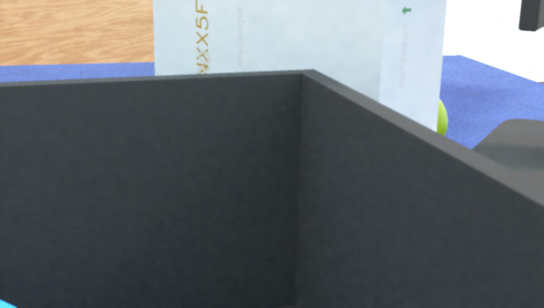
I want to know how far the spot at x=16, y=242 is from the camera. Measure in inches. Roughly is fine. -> 13
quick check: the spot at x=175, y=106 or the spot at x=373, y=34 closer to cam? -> spot at x=175, y=106
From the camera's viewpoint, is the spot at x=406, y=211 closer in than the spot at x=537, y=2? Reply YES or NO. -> YES
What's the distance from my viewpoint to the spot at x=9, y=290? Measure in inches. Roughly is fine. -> 13
